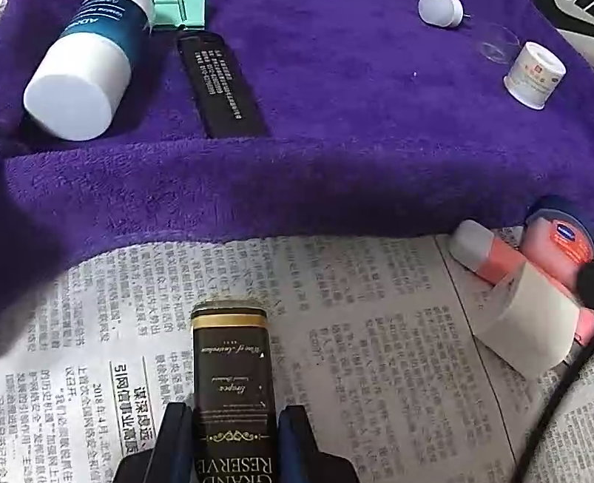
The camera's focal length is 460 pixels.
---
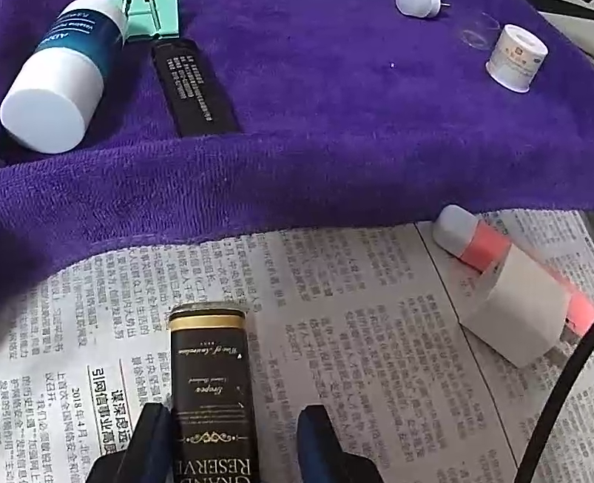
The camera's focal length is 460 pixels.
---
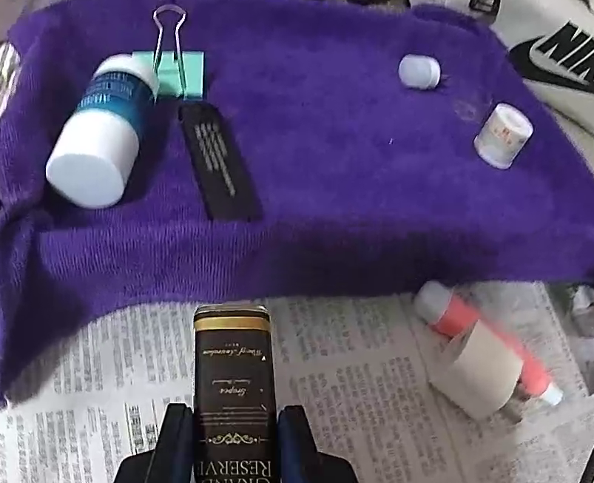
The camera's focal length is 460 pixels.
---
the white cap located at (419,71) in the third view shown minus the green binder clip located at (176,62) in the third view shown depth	5.8 centimeters
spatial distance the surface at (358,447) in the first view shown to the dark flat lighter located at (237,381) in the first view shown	4.2 centimeters
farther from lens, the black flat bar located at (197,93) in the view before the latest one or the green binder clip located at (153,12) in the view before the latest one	the green binder clip
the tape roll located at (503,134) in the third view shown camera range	26.1 centimeters
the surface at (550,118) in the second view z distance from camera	22.9 centimeters
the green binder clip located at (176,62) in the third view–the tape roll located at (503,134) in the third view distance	20.0 centimeters
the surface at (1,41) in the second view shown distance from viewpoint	16.4 centimeters
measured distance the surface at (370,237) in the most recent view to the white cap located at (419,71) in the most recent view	18.3 centimeters
